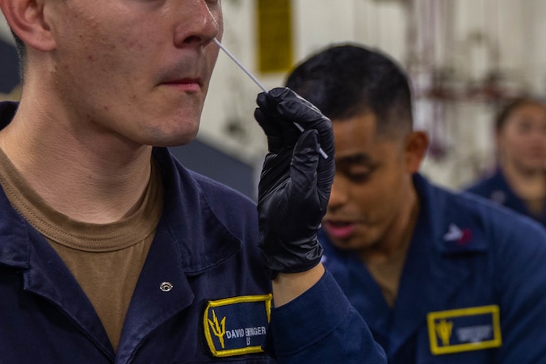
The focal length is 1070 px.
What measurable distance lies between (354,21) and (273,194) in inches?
238

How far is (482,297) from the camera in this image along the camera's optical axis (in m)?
2.31

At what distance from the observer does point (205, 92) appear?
156 centimetres

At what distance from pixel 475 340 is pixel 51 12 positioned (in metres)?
1.23

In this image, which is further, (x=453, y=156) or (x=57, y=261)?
(x=453, y=156)

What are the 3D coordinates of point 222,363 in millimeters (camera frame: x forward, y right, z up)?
(1503, -70, -253)

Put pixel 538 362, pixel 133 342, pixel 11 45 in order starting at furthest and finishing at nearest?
pixel 11 45, pixel 538 362, pixel 133 342

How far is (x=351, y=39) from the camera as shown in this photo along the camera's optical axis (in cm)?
746

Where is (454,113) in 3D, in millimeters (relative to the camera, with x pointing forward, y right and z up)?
(7087, 1204, 458)

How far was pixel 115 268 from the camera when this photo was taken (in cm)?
149

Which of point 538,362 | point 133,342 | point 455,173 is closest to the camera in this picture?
point 133,342

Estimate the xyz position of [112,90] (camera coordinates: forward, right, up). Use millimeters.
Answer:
(1456, -211, 121)

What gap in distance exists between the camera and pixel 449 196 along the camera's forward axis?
2.43m

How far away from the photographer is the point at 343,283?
2.36m

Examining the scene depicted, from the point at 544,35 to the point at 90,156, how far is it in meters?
6.14

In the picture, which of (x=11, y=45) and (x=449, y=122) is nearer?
(x=449, y=122)

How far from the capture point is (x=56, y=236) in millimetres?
1461

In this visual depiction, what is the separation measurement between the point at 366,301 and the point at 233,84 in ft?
19.0

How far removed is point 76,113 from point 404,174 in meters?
1.11

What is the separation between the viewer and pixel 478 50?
7050 millimetres

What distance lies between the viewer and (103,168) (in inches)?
59.1

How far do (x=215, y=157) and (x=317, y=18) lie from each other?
1229 mm

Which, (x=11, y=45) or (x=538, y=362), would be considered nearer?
(x=538, y=362)
